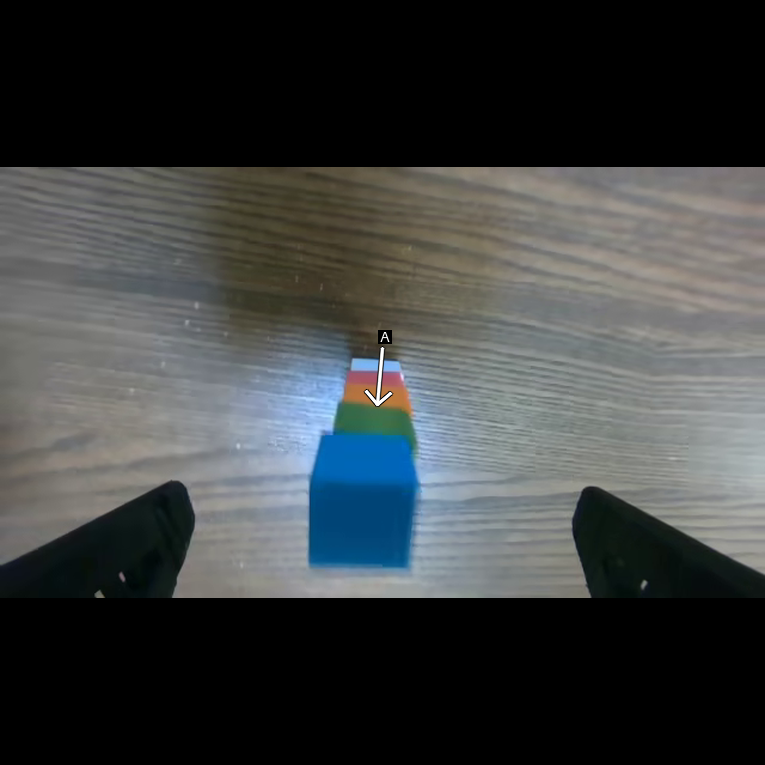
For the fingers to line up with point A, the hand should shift 0.6 centimetres left.
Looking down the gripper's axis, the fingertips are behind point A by 4.9 centimetres.
